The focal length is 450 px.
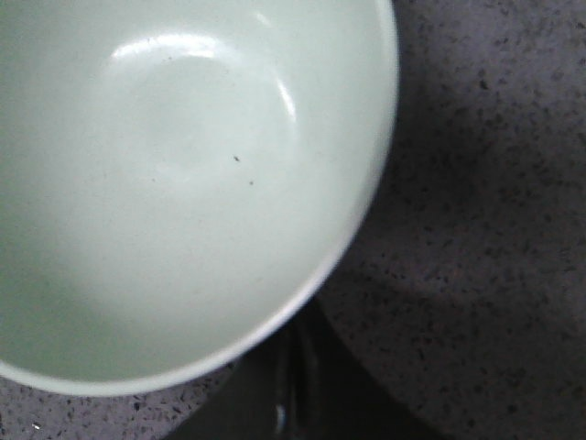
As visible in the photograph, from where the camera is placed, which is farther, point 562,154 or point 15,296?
point 562,154

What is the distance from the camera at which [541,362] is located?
0.132 meters

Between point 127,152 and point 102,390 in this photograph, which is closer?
point 102,390

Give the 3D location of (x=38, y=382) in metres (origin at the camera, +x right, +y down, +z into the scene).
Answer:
(-0.053, 0.037, 0.097)

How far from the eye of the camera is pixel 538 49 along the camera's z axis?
0.139 m

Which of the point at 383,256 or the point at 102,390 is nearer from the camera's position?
the point at 102,390

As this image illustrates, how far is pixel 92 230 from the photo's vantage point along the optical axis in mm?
141

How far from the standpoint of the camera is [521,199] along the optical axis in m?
0.137

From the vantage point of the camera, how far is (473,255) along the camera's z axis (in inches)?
5.42

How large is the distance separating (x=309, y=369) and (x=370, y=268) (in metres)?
0.067

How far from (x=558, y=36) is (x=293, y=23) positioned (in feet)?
0.267

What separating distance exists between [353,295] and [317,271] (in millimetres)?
59

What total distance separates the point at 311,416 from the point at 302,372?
26 mm

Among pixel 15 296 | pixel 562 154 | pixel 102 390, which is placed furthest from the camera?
pixel 562 154

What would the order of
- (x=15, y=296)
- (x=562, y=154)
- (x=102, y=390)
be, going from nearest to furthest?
(x=102, y=390)
(x=15, y=296)
(x=562, y=154)

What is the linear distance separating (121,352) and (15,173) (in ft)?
0.225

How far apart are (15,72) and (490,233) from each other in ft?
0.496

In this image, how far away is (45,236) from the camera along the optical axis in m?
0.134

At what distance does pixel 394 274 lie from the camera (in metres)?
0.142

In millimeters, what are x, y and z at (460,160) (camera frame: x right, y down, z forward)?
(53, -15, 141)

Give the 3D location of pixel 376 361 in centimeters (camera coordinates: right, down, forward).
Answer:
(2.7, 4.7, 14.0)

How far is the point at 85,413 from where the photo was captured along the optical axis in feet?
0.514

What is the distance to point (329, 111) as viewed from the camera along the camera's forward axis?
0.126m
